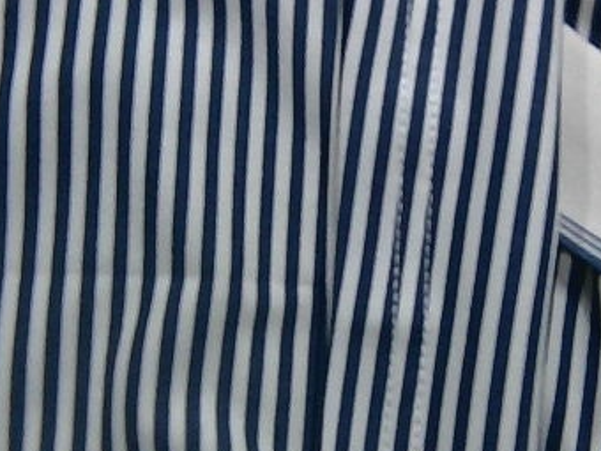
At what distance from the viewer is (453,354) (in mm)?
165

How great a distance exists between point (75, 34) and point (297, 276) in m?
0.068

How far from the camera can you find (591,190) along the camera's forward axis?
17.1cm

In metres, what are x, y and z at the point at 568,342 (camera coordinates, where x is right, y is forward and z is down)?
(0.057, 0.172, 0.025)

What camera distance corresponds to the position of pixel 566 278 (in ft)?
0.567

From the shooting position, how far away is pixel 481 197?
167 mm

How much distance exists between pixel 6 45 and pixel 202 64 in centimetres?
4.0

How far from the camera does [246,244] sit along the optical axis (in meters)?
0.171

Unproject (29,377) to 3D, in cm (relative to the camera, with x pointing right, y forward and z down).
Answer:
(-5.4, 16.6, 3.0)

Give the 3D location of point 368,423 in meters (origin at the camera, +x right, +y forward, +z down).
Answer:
(0.014, 0.165, 0.040)

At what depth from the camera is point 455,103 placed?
0.168 m

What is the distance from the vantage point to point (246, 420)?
167 mm

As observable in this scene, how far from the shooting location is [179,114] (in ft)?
0.563

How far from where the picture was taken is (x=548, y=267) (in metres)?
0.167

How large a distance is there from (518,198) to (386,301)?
3.5 centimetres

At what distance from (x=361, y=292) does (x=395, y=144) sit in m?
0.031

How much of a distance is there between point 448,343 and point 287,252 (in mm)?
38

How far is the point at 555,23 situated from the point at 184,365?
4.15 inches
